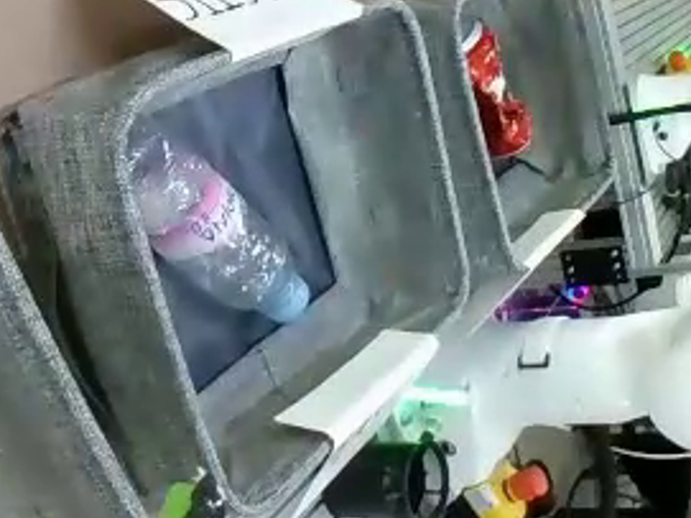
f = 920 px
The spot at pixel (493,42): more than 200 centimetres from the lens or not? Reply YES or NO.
NO
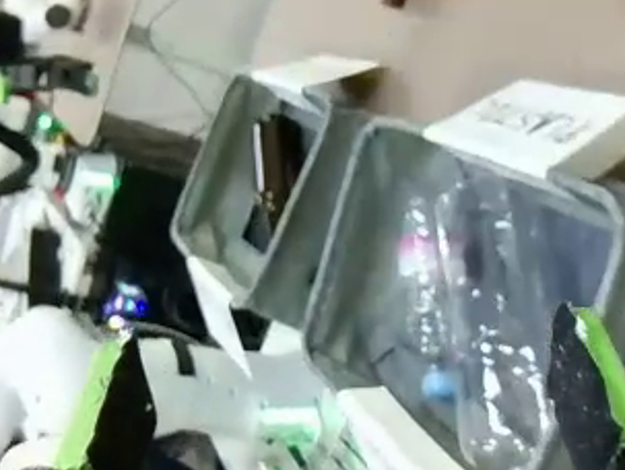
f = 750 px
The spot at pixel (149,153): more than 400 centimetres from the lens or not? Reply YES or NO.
NO
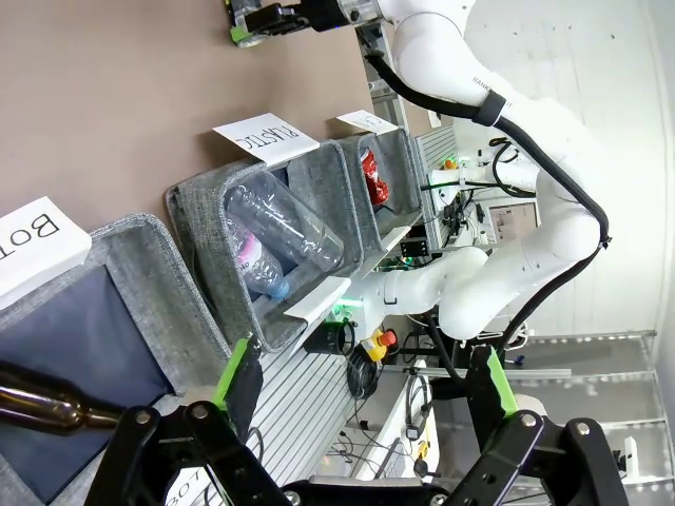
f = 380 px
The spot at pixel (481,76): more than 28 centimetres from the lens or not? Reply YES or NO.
YES
